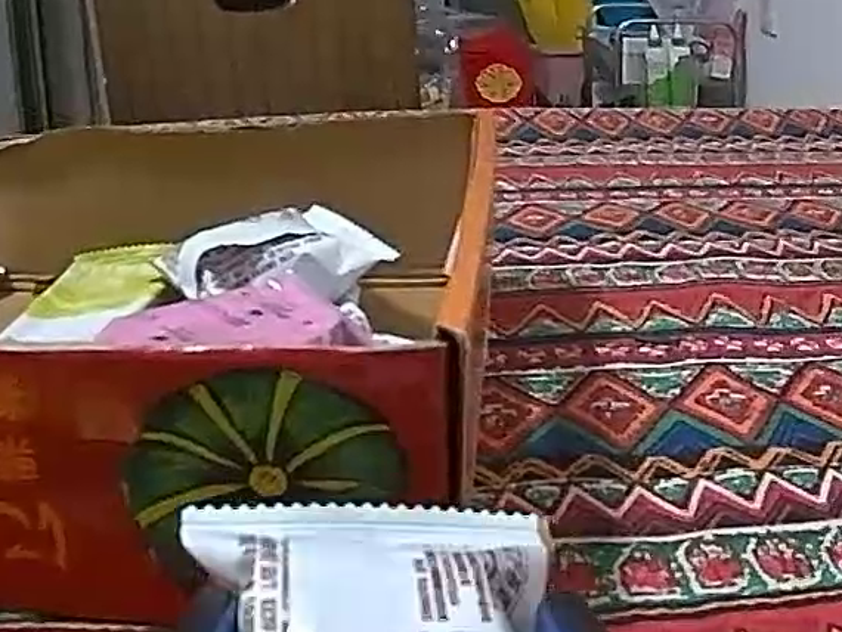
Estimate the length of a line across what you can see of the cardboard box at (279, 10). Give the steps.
Real size ~ 38.0 cm
Endpoints: (88, 21), (412, 4)
Size in pixels = sqrt((412 - 88)**2 + (21 - 4)**2) = 324 px
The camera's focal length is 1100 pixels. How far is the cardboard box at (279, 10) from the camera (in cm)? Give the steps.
Distance from the camera = focal length * real size / size in pixels = 1100 * 38.0 / 324 = 129.0 cm
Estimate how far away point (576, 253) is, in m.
0.469
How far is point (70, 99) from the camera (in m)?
3.980
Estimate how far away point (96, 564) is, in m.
0.230
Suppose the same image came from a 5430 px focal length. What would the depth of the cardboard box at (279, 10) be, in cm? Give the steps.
Distance from the camera = focal length * real size / size in pixels = 5430 * 38.0 / 324 = 636.9 cm
